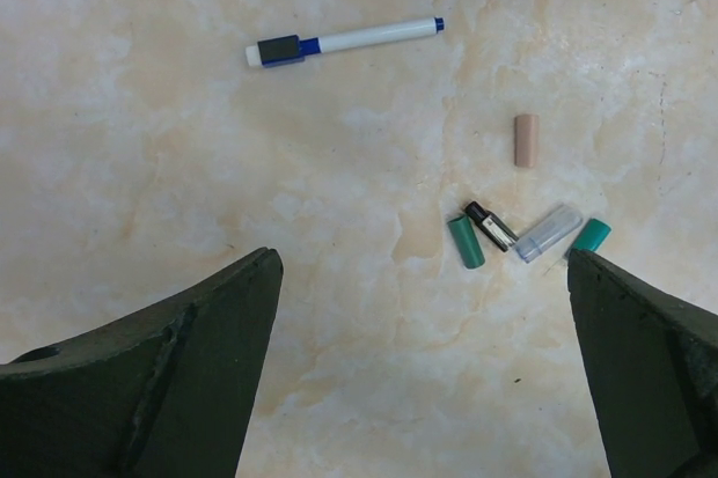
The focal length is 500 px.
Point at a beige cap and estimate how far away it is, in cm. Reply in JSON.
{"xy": [526, 140], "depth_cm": 28.8}
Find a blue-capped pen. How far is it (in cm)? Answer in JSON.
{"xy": [341, 39], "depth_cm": 27.9}
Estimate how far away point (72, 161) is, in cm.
28.3
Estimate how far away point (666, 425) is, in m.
0.090
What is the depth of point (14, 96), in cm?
27.8
